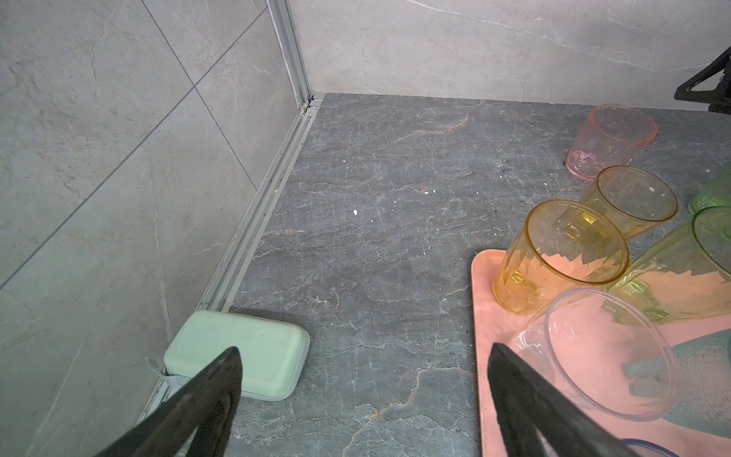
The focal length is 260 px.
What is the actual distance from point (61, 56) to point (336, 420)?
43.5 centimetres

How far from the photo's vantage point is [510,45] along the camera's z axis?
499 mm

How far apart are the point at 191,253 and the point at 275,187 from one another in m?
0.181

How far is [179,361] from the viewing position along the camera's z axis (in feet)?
1.015

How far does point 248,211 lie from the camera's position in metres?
0.520

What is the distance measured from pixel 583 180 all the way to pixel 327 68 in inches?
22.66

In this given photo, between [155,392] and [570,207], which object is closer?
[570,207]

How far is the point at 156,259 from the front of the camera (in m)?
0.351

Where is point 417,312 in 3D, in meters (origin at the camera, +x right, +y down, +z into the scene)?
(0.070, 0.105, 0.353)

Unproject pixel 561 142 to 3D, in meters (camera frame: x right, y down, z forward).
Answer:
(0.376, -0.155, 0.487)

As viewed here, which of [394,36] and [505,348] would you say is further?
[394,36]

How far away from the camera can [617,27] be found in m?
0.447

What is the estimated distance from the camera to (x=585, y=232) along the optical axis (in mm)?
258

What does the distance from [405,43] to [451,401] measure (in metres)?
0.601

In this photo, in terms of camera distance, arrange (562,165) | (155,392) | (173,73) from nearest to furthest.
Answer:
1. (173,73)
2. (155,392)
3. (562,165)

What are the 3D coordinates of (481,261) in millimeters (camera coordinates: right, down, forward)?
(168, 44, 376)

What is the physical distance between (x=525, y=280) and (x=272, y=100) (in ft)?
1.849

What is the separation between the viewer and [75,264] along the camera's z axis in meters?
0.265

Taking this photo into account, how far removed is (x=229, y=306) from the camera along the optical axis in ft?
1.244

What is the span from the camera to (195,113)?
371 mm

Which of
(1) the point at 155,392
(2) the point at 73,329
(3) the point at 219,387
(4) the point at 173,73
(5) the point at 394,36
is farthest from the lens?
(5) the point at 394,36

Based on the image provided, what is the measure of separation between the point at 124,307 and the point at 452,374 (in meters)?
0.408

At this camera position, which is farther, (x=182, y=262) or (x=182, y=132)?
(x=182, y=262)
